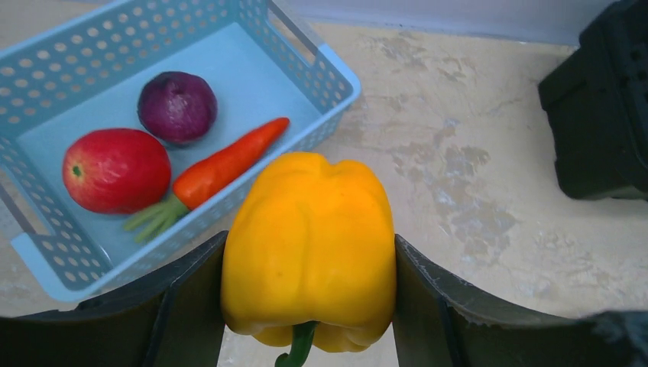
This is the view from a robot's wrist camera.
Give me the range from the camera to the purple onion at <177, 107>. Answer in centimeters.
The purple onion at <177, 107> sits about 30.6 centimeters away.
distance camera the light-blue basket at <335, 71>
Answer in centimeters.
Approximately 32.0 centimeters.
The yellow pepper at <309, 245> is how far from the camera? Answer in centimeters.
I'd estimate 11.0 centimeters.
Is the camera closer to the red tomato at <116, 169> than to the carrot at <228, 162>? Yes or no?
Yes.
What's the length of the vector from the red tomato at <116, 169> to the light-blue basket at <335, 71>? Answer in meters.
0.211 meters or so.
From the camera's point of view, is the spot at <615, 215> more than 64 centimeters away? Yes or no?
No.
